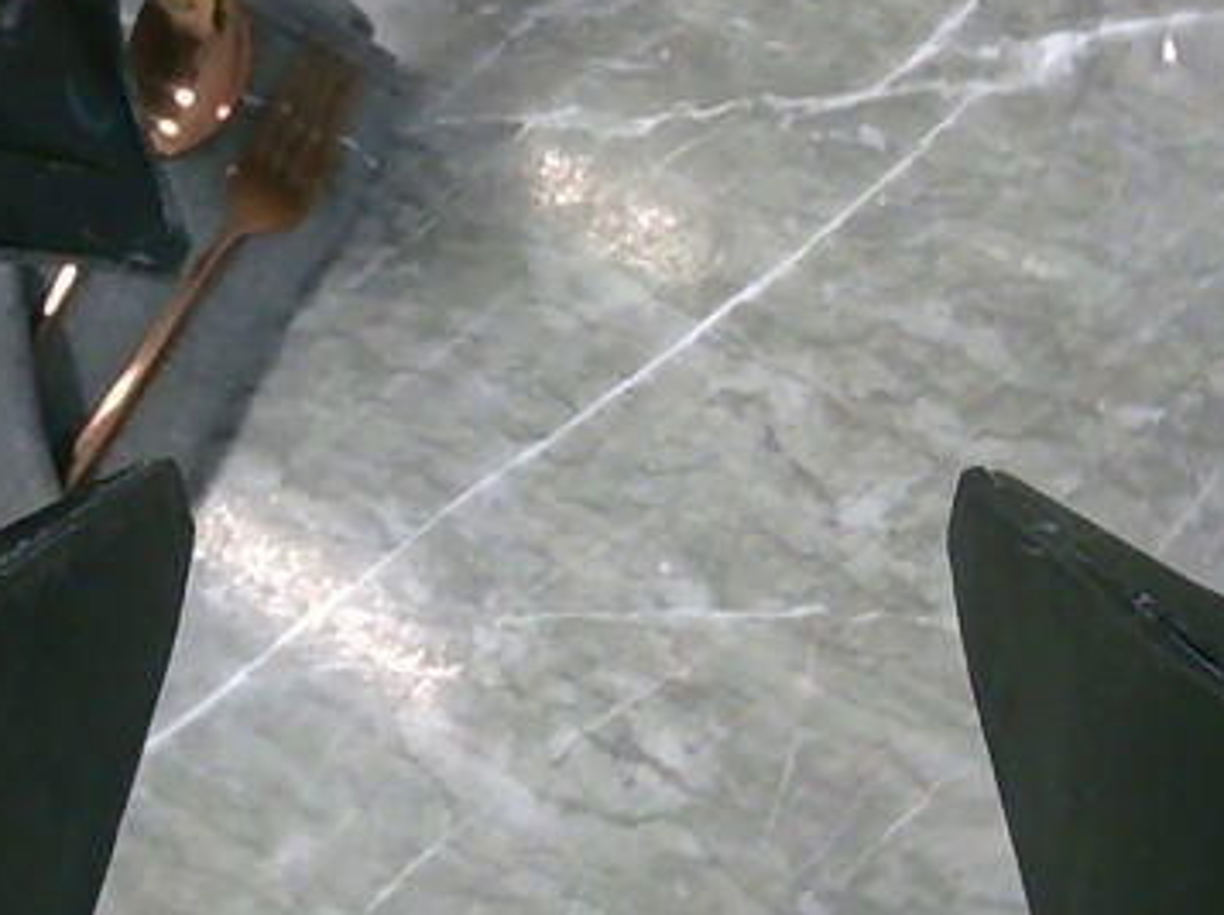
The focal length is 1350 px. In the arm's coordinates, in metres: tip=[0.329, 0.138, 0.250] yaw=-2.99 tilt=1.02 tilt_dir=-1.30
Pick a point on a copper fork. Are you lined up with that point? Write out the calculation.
Copper fork: at (282, 173)
Spot straight below the gripper: (758, 514)
Error right in the picture ≈ -0.136 m
Error up in the picture ≈ 0.099 m
Picture right, in the arm's axes = (cos(yaw), sin(yaw)) = (cos(-2.99), sin(-2.99)) = (-0.989, -0.151)
Picture up, in the arm's axes = (-sin(yaw), cos(yaw)) = (0.151, -0.989)
Move = error right × picture right + error up × picture up = -0.136 × (-0.989, -0.151) + 0.099 × (0.151, -0.989) = (0.149, -0.077) m
Goal = tip + move = (0.329, 0.138) + (0.149, -0.077) = (0.478, 0.061) m
Length of the move = √(0.149² + (-0.077)²) = 0.168 m
Lined up (within 0.02 m)? 0.168 ≥ 0.02, so no
